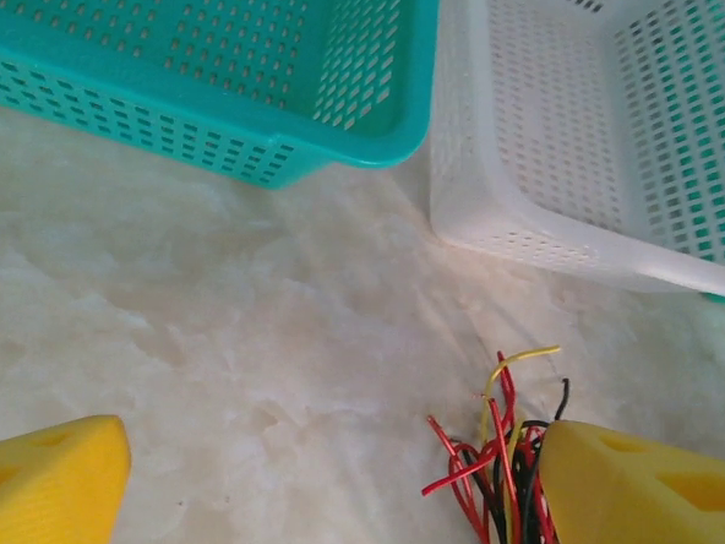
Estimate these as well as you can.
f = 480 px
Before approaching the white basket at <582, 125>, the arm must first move 211 mm right and 2 mm up.
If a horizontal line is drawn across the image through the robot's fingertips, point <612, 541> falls below it.
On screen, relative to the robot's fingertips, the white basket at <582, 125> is higher.
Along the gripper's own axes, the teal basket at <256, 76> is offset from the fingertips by 51 mm left, 47 mm up and 262 mm forward.
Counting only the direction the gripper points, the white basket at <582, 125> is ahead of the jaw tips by 352 mm.
